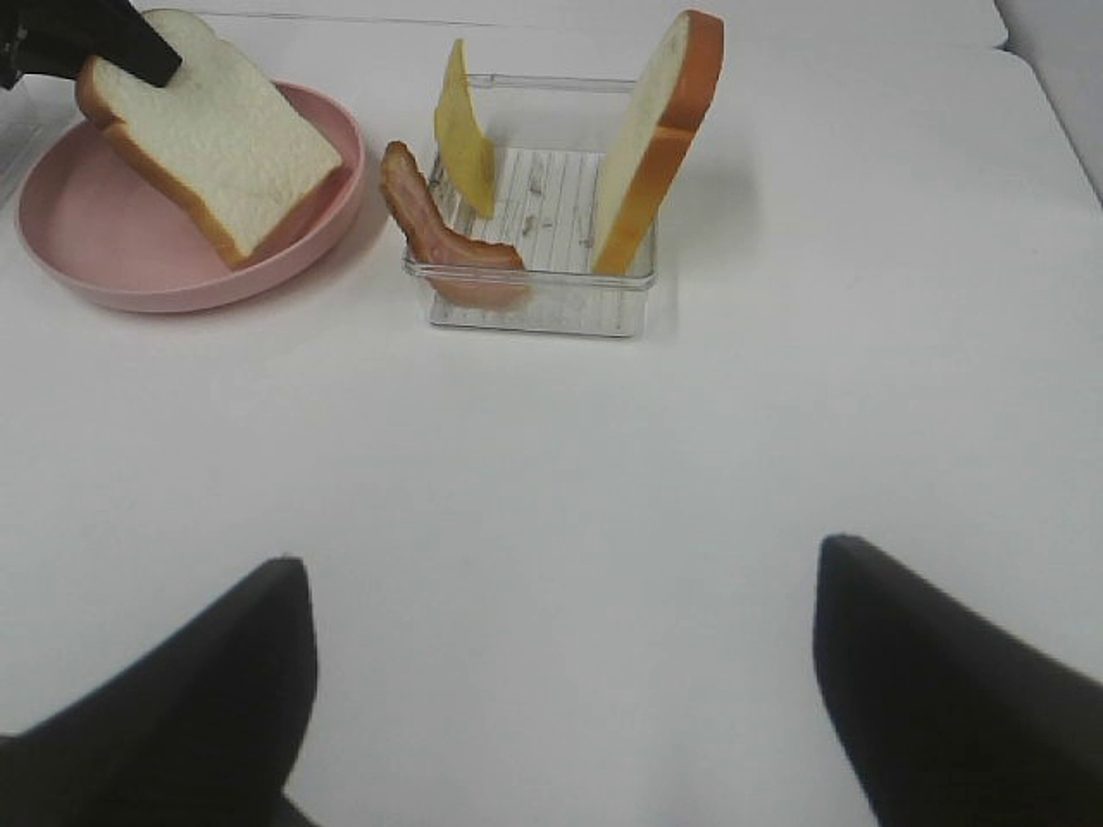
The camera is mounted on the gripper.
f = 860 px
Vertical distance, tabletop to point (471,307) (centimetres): 1.6
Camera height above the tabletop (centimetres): 35.0
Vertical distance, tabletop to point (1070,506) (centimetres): 0.0
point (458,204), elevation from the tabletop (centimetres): 1.8
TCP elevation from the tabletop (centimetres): 23.7
